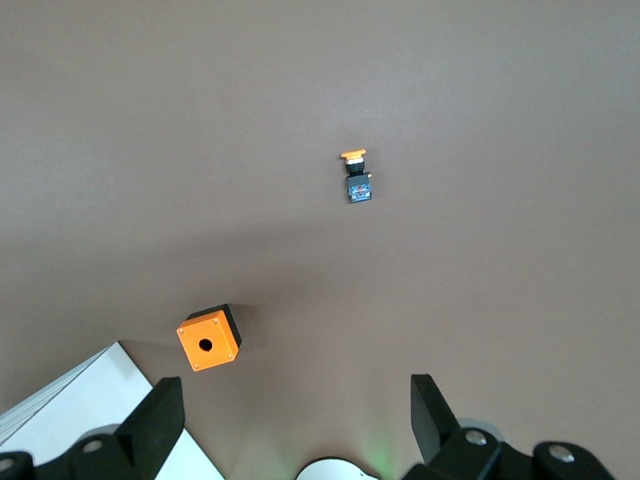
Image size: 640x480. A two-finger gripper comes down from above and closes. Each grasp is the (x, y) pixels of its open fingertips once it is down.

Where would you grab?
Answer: [[339, 178], [374, 172]]

